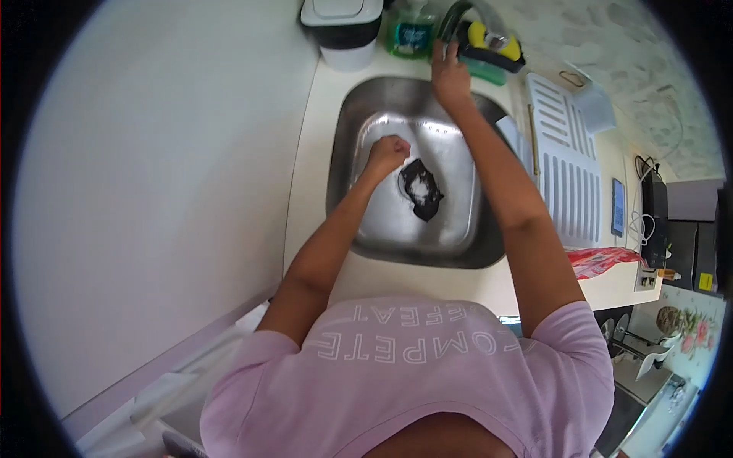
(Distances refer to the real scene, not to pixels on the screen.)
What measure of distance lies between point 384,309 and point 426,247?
413 mm

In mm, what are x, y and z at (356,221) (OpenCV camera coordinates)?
(-25, -33, 372)

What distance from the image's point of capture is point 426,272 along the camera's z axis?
16.15 inches

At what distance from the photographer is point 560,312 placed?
16.2 cm

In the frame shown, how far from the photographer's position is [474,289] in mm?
410

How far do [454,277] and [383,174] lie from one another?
22.5 centimetres

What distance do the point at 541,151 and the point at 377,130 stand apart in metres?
0.413

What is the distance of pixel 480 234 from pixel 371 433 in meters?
0.550

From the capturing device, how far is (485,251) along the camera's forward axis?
0.551 metres

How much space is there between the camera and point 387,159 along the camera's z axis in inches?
14.69

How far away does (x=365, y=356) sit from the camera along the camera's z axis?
18.2 cm

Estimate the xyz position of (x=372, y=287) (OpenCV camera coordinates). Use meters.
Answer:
(-0.001, 0.079, 0.410)

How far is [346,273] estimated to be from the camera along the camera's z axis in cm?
41.2

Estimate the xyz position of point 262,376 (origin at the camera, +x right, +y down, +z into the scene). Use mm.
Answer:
(-89, 109, 151)

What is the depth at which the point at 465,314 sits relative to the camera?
8.65 inches

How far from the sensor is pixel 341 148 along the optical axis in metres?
0.544
